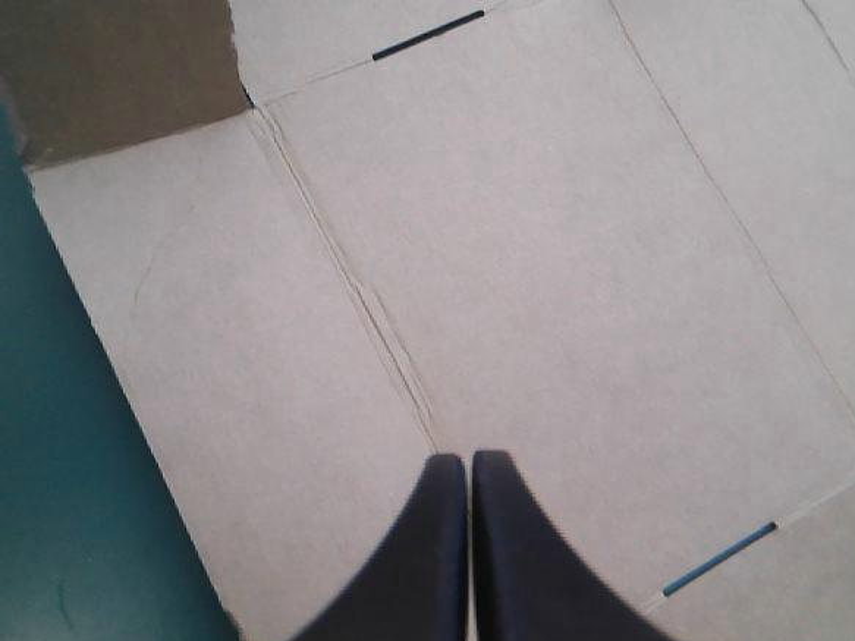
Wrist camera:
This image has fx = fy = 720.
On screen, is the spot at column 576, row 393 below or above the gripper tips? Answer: Above.
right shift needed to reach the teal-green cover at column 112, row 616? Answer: No.
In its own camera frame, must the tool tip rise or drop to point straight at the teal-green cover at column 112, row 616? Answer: down
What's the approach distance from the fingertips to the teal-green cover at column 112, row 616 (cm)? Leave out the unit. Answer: 12.8
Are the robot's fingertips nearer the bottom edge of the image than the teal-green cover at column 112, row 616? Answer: No.
